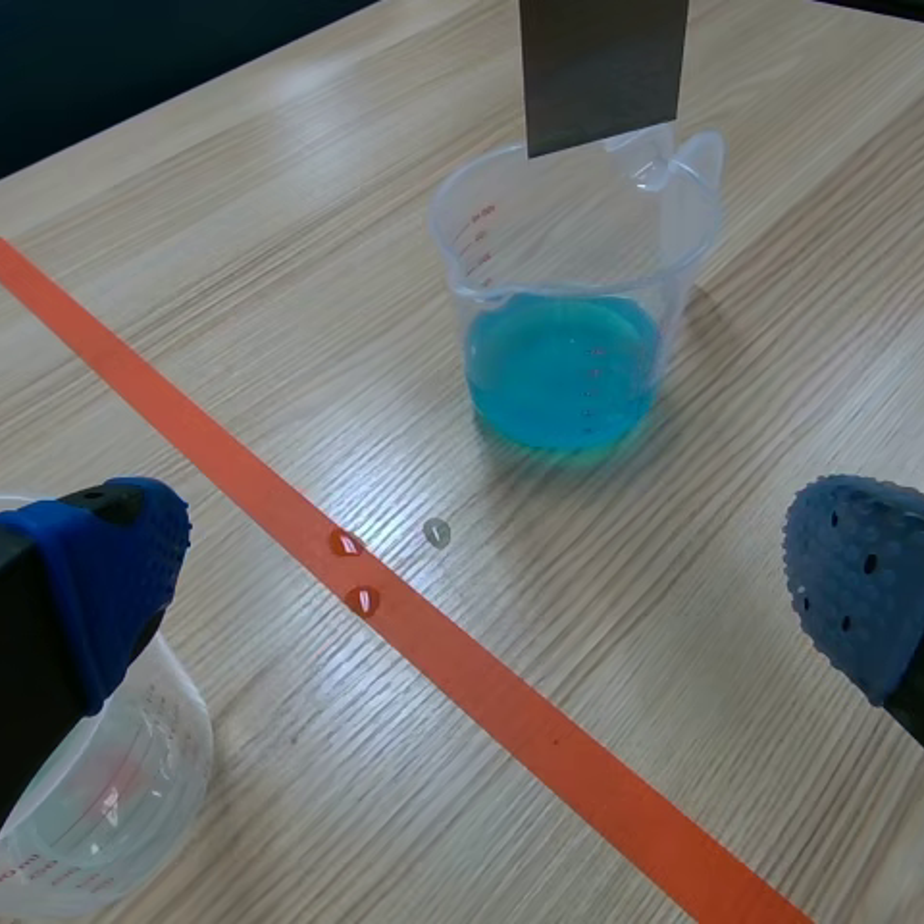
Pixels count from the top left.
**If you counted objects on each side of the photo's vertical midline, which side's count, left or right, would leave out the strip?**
left

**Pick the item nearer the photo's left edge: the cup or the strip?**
the cup

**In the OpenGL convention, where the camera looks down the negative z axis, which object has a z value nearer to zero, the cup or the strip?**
the strip

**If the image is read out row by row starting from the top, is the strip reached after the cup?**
yes

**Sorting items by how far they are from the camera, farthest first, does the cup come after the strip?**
no

